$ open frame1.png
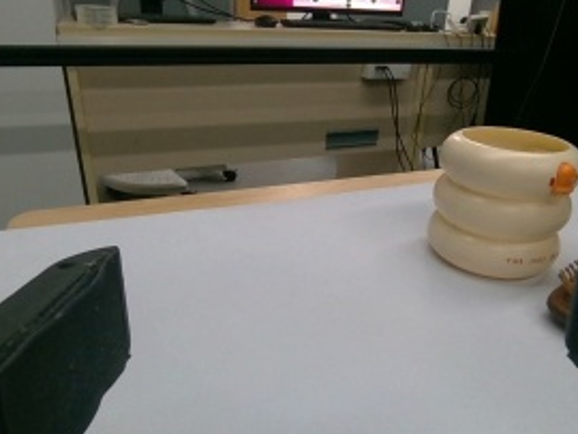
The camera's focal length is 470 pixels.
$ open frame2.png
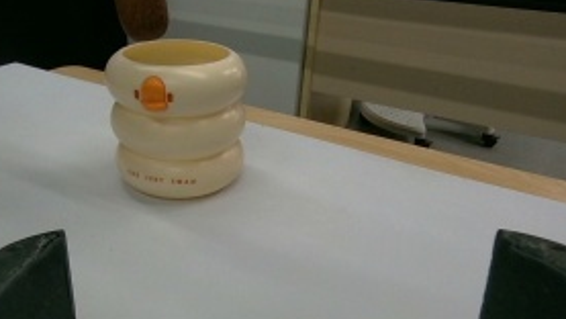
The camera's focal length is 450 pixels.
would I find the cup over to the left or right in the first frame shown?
right
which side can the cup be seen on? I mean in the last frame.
left
